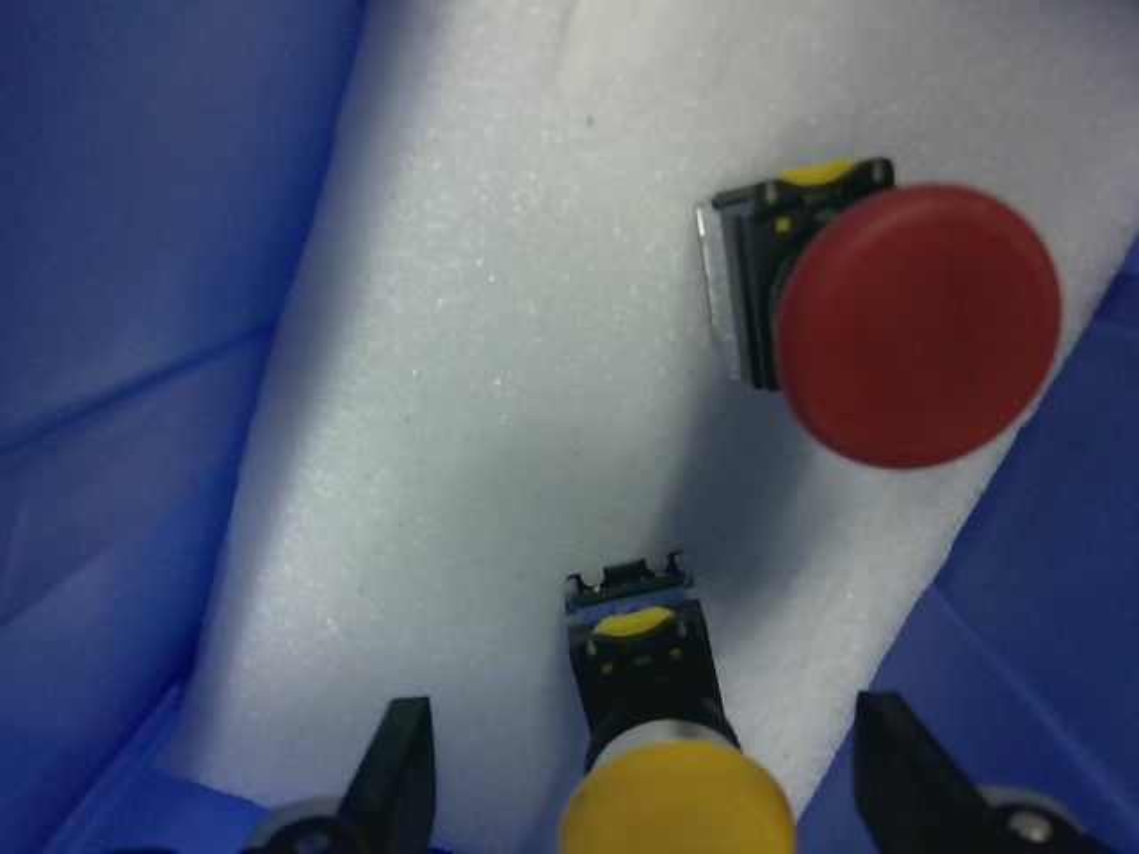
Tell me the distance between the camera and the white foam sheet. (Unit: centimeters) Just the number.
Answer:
18.7
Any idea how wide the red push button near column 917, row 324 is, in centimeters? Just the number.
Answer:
3.6
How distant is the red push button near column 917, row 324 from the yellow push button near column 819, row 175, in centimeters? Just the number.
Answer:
4.5
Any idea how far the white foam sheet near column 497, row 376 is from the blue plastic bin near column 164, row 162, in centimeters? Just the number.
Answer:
8.4
